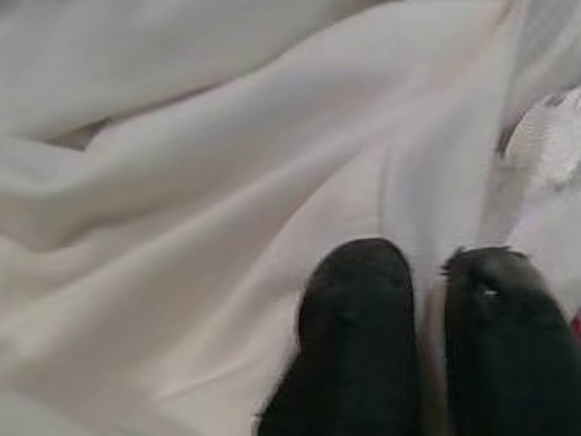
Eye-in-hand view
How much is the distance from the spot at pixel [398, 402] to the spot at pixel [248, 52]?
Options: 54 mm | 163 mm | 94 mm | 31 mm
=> 94 mm
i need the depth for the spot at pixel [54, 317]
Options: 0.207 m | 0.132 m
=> 0.132 m
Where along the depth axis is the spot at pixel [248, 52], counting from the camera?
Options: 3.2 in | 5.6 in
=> 5.6 in
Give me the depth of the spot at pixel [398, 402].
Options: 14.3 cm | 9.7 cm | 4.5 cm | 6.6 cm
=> 6.6 cm
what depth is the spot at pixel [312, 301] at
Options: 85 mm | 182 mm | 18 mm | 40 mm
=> 85 mm
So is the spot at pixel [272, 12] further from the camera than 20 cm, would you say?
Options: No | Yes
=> No
